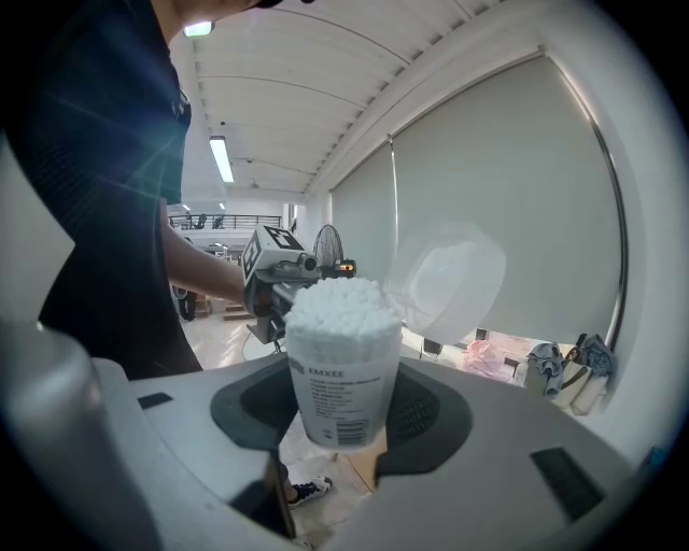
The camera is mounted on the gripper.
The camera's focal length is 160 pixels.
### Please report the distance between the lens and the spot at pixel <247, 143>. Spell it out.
Six feet.

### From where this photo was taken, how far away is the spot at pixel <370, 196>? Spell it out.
Seven feet.

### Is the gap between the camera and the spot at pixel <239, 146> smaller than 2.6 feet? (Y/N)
N.

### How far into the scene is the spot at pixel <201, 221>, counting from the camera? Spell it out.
Seventeen feet.

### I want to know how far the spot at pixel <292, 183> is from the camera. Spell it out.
Eleven feet.

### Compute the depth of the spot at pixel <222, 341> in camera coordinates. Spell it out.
Six feet.

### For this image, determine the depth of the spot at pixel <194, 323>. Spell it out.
Eight feet.

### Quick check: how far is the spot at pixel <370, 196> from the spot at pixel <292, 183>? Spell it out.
Seven feet.

